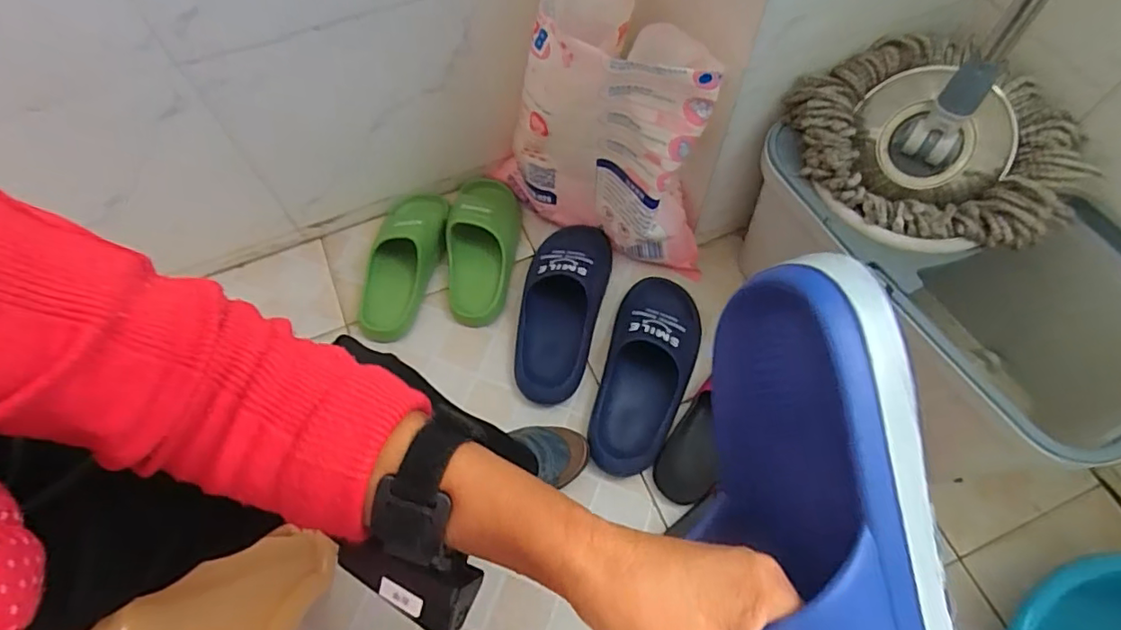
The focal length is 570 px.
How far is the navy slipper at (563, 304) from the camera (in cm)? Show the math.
Edge pixels: (582, 225), (534, 403)
True size across the view ≈ 26.2 cm
Size in pixels = √((582 - 534)² + (403 - 225)²) = 184 px
Distance from the camera = focal length × true size / size in pixels = 570 × 26.2 / 184 = 81.2 cm
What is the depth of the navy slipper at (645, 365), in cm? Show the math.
Edge pixels: (670, 279), (620, 477)
True size across the view ≈ 26.9 cm
Size in pixels = √((670 - 620)² + (477 - 279)²) = 204 px
Distance from the camera = focal length × true size / size in pixels = 570 × 26.9 / 204 = 75.2 cm
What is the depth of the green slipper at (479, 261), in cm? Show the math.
Edge pixels: (496, 180), (461, 324)
True size across the view ≈ 21.9 cm
Size in pixels = √((496 - 461)² + (324 - 180)²) = 148 px
Distance from the camera = focal length × true size / size in pixels = 570 × 21.9 / 148 = 84.3 cm
